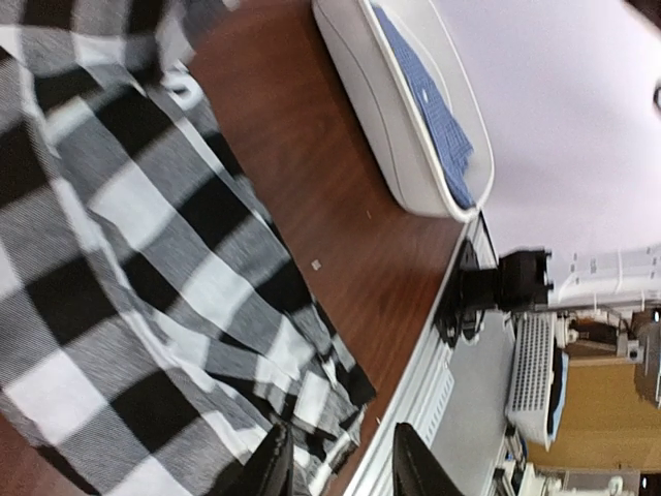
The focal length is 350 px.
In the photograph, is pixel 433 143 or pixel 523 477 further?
pixel 523 477

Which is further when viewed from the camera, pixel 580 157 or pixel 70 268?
pixel 580 157

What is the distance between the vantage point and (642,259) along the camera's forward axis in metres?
0.334

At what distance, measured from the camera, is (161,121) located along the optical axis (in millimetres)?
186

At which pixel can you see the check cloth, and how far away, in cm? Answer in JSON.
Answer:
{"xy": [134, 258], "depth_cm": 16.8}

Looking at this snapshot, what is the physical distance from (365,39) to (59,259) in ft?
1.060

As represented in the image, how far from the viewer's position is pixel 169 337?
184 millimetres

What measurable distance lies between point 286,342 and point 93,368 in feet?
0.453

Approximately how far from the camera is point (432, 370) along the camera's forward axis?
0.442 meters

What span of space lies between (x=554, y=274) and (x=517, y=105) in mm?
296

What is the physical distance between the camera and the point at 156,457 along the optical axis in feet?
0.515

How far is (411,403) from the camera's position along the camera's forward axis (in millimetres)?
396

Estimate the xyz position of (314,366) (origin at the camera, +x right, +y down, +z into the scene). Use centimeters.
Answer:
(-1.9, 8.4, 26.3)

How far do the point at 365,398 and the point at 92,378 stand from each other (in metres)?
0.227

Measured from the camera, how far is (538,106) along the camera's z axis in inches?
18.89

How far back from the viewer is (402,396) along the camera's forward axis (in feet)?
1.258

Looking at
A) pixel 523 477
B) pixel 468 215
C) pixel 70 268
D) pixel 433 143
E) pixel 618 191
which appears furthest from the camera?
pixel 523 477

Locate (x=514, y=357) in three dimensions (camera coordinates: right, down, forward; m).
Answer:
(0.431, 0.242, 0.758)
